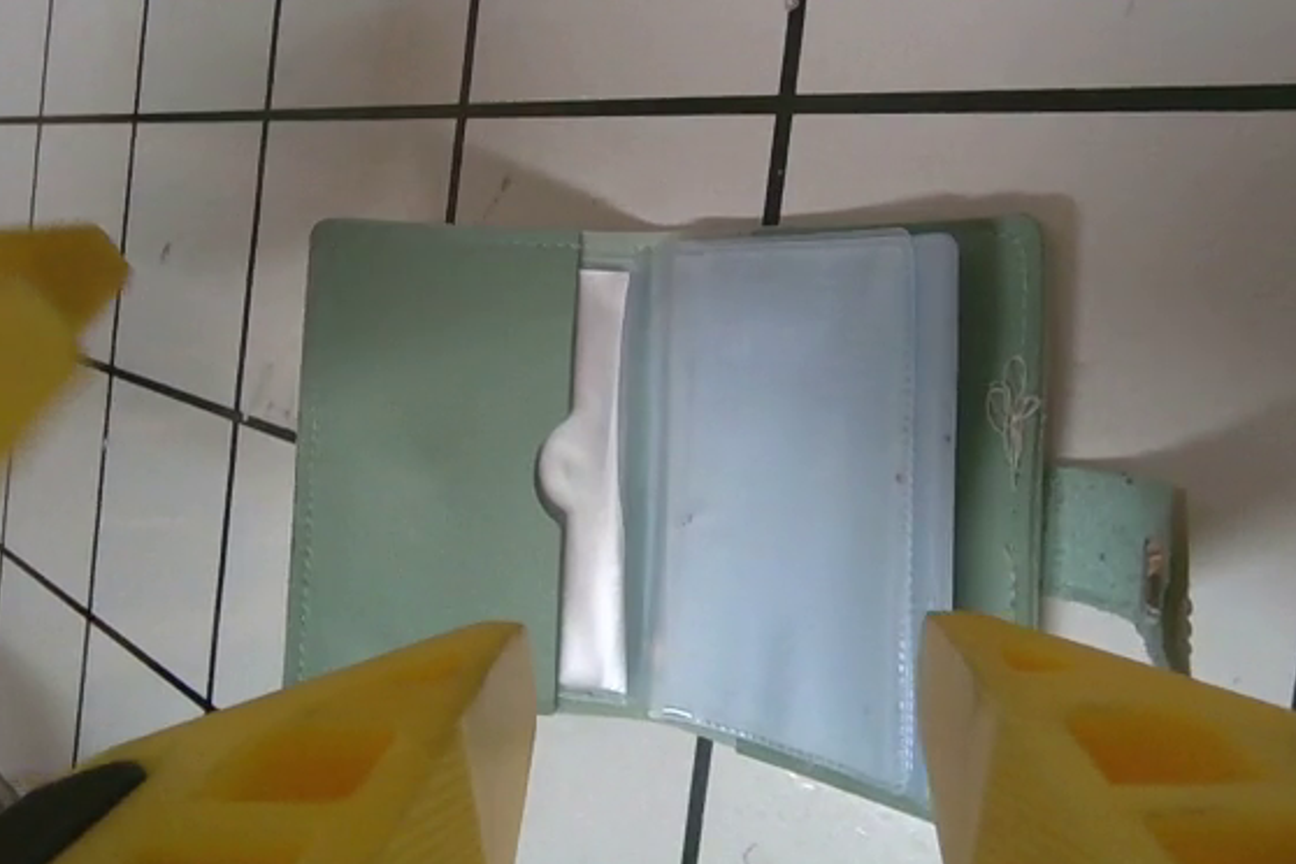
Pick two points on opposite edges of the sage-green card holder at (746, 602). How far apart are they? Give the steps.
Actual size ≈ 10.1 cm
Edge pixels: (733, 239), (737, 746)
Apparent size = √((737 - 733)² + (746 - 239)²) = 507 px
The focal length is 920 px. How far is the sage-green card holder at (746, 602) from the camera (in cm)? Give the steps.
Distance = focal length · actual size / apparent size = 920 · 10.1 / 507 = 18.3 cm
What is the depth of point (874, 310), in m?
0.169
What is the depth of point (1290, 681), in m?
0.130
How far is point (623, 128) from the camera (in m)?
0.208
